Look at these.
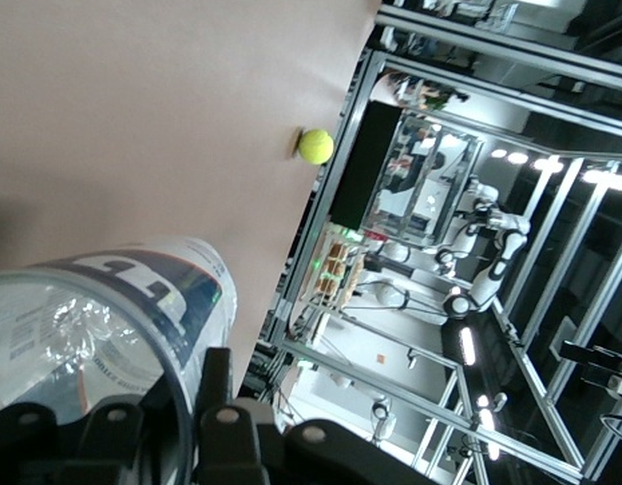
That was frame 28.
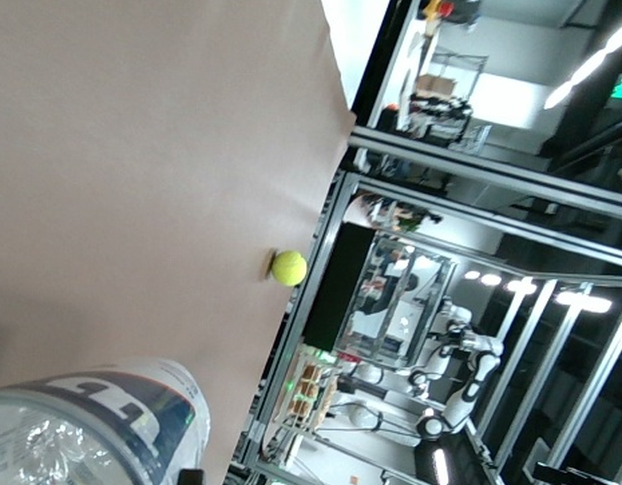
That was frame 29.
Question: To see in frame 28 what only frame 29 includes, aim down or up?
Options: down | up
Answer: up

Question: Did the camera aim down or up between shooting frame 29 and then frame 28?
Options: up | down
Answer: down

